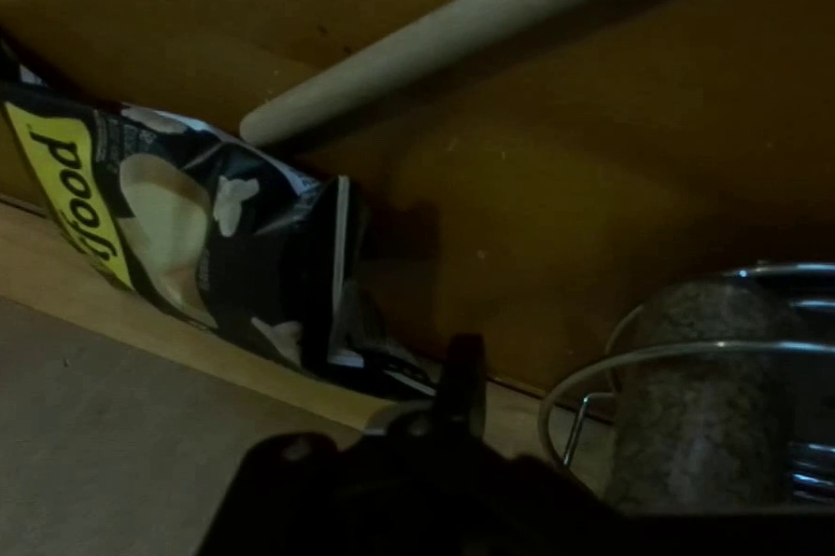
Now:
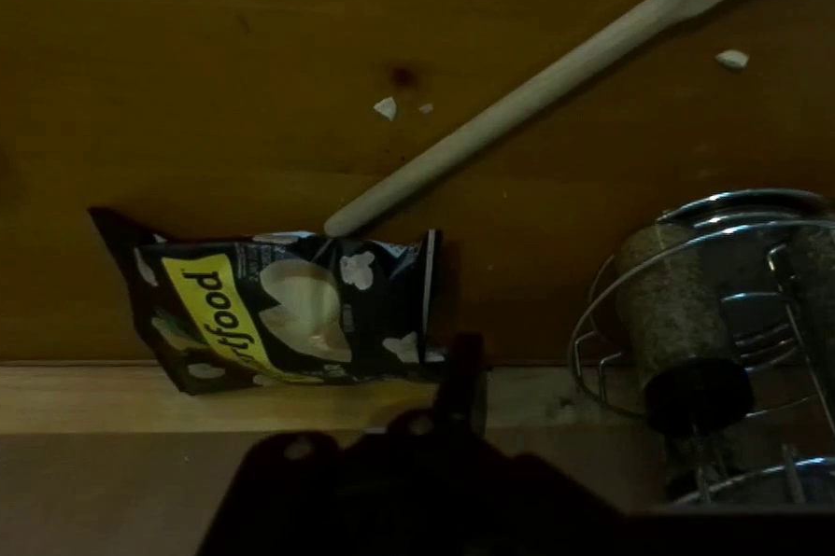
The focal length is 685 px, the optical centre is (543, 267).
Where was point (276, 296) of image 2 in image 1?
[132, 204]
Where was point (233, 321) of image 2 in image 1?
[93, 218]
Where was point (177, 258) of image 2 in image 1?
[25, 110]
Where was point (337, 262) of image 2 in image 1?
[216, 182]
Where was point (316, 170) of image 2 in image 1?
[226, 32]
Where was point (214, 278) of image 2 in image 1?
[71, 151]
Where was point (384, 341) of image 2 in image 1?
[253, 320]
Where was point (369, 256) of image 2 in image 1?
[252, 187]
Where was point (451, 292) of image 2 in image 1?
[427, 269]
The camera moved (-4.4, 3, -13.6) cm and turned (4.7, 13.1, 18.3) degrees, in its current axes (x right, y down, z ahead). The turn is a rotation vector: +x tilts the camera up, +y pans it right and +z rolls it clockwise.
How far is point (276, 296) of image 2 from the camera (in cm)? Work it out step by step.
Same point in image 1: (132, 204)
Lens distortion: small
Without the rotation = (132, 204) rotated by (-4.7, -13.1, -18.3) degrees = (-109, 439)
Parallax in x = -109 - 276 = -385 px
Pixels from centre = -109 - 543 = -652 px
Depth = (focal length × move right - pixels from centre × move ahead) / parallax = (685 × (-4.4) - (-652) × (-13.6)) / (-385) = (-3014 - 8867.2) / (-385) = -11881.2 / (-385) = 30.9 cm
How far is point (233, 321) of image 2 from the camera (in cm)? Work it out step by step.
Same point in image 1: (93, 218)
Lens distortion: small
Without the rotation = (93, 218) rotated by (-4.7, -13.1, -18.3) degrees = (-159, 473)
Parallax in x = -159 - 233 = -392 px
Pixels from centre = -159 - 543 = -702 px
Depth = (focal length × move right - pixels from centre × move ahead) / parallax = (685 × (-4.4) - (-702) × (-13.6)) / (-392) = (-3014 - 9547.2) / (-392) = -12561.2 / (-392) = 32.0 cm
